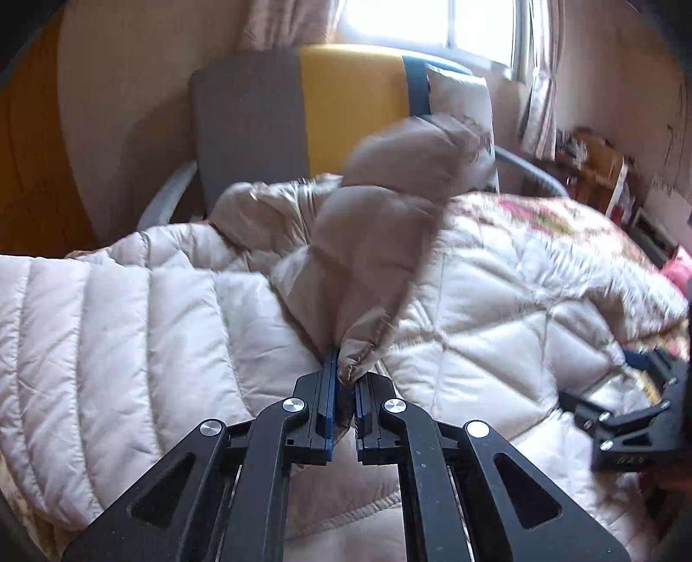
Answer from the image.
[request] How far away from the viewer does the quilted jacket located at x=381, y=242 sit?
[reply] 10.5 cm
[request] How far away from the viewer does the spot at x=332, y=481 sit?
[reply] 10.1 cm
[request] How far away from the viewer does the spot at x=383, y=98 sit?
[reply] 76.2 cm
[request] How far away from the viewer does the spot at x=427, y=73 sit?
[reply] 67.8 cm
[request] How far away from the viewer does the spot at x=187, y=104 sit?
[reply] 75.0 cm
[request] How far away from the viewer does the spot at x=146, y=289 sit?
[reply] 16.2 cm
